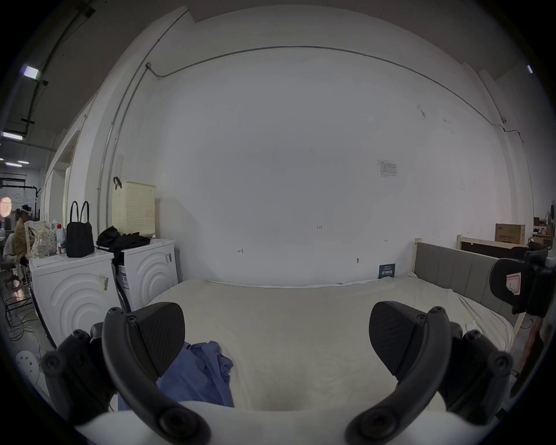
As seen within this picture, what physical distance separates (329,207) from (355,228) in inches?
11.13

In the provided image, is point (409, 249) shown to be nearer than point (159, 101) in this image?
Yes

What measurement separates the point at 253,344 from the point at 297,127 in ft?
5.050

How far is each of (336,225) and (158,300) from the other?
1393mm

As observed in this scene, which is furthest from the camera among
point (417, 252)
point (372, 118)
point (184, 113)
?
point (184, 113)

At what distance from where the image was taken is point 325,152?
1.265 metres

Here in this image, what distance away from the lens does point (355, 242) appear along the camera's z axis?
126.4 centimetres

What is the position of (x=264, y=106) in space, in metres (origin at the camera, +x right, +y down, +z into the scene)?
(-0.133, -1.096, 1.288)

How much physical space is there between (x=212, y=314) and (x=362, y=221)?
4.180 ft

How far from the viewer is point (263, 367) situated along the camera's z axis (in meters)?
0.435

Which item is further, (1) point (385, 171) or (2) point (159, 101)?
(2) point (159, 101)

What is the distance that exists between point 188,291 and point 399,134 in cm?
231.5

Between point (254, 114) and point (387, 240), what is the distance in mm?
1656

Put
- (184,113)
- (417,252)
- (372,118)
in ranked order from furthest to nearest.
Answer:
1. (184,113)
2. (372,118)
3. (417,252)

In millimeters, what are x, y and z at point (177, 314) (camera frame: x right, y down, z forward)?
(-60, 54, 76)

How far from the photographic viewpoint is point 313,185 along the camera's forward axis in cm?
127.9

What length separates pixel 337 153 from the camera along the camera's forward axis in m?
1.257

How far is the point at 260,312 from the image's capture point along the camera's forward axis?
822mm

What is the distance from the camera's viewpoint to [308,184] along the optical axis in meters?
1.281

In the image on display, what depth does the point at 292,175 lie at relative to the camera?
1.289 metres

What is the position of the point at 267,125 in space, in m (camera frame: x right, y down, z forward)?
(-0.098, -0.869, 1.291)

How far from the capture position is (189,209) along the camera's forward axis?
1.362m

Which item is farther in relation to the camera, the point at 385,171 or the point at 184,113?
the point at 184,113
